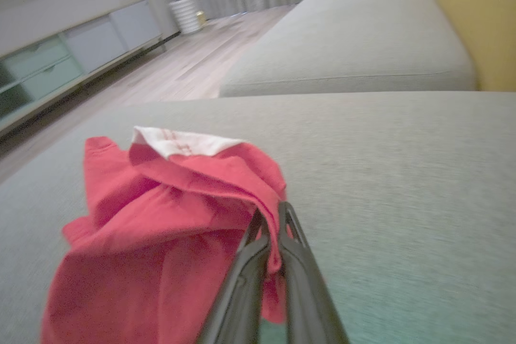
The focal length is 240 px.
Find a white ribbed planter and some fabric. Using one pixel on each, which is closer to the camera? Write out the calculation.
White ribbed planter: at (181, 16), depth ≈ 290.3 cm
Fabric: at (349, 46), depth ≈ 50.0 cm
Comparison: 50.0 < 290.3
Closer to the camera: fabric
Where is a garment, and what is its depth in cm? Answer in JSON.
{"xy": [177, 191], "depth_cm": 12.8}
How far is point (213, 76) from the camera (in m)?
1.664
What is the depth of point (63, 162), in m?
0.357
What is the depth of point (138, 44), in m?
2.240
